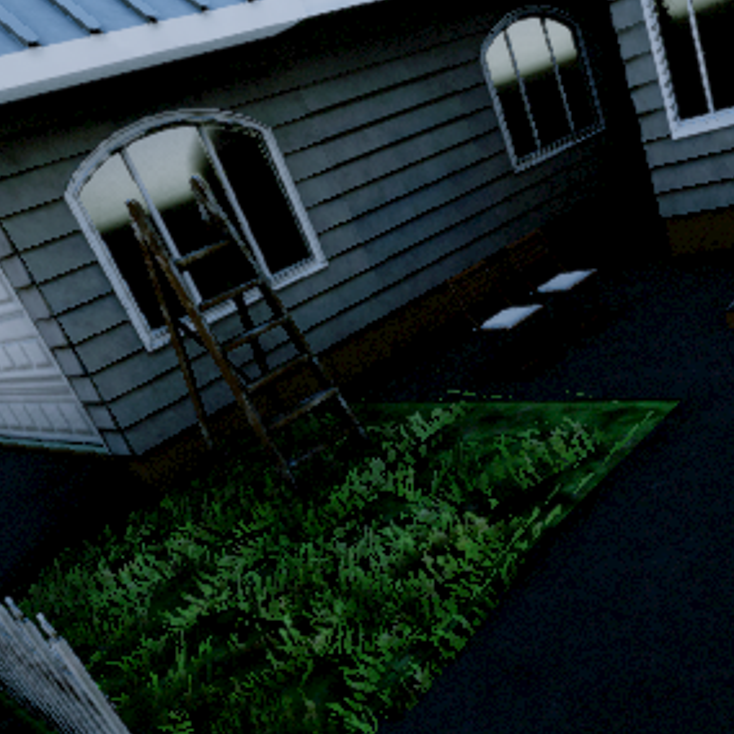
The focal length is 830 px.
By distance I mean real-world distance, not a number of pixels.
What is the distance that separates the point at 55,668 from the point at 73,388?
13.9 ft

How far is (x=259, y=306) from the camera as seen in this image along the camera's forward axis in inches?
315

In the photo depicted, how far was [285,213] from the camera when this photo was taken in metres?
8.29

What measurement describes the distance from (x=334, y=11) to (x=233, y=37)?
1090mm

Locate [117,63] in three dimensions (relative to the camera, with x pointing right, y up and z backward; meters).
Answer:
(-1.75, 2.17, -6.91)

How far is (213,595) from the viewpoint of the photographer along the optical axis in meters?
5.31

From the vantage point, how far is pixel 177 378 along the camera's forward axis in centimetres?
750

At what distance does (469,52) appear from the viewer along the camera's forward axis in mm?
9723

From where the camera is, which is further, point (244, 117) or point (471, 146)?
point (471, 146)

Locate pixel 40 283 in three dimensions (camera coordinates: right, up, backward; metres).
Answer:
(-2.39, 0.56, -6.93)

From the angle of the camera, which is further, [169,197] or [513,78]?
[513,78]

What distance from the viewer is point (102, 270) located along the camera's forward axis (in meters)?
7.21

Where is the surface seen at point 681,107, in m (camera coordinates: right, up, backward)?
(2.95, 2.38, -7.69)

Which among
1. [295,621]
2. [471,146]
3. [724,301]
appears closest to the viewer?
[295,621]

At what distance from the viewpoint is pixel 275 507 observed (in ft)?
20.7

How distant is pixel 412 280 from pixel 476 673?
604cm

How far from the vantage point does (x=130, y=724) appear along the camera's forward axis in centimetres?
441

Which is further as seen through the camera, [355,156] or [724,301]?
[355,156]

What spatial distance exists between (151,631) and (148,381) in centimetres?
271

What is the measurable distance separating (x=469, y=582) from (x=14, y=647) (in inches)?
84.4

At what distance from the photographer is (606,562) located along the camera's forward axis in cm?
381

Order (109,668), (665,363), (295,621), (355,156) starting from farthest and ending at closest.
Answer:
(355,156), (665,363), (109,668), (295,621)

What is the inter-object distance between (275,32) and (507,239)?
3.40 metres
